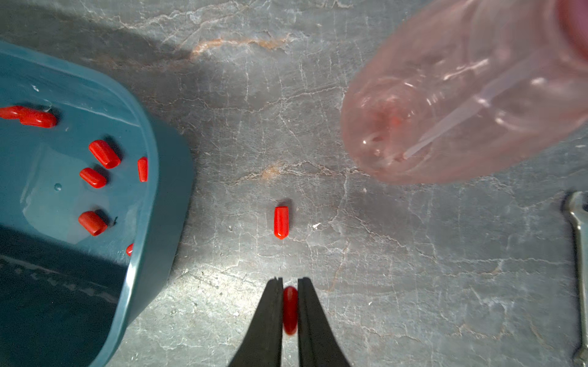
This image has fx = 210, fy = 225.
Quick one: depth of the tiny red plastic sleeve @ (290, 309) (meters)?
It's roughly 0.082 m from the lens.
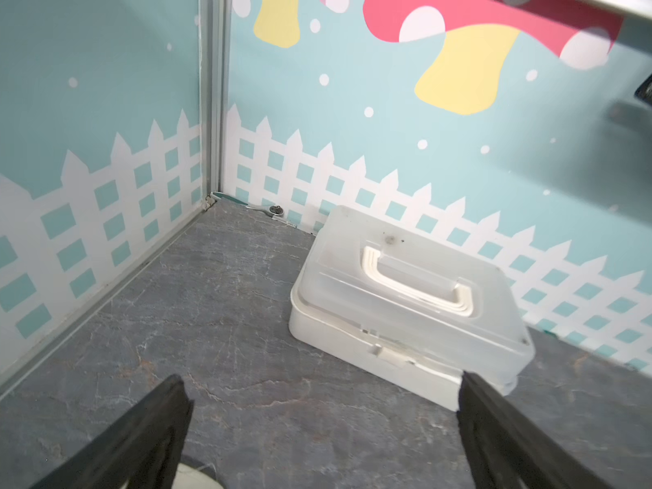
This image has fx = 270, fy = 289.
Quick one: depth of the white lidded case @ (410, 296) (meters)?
It's roughly 0.292 m from the lens.
